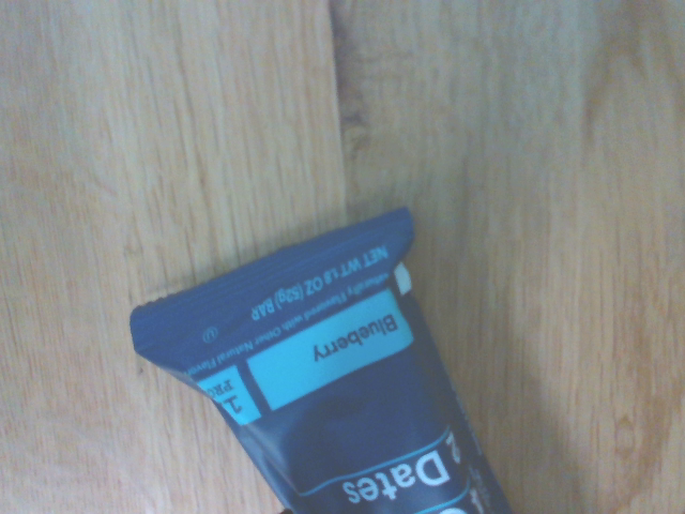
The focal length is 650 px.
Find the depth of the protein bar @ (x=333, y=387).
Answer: Depth: 4.7 inches.
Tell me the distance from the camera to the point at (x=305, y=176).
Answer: Its depth is about 5.5 inches.
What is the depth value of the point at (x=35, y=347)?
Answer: Its depth is about 5.9 inches.
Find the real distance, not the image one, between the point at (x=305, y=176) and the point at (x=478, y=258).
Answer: roughly 1.6 inches
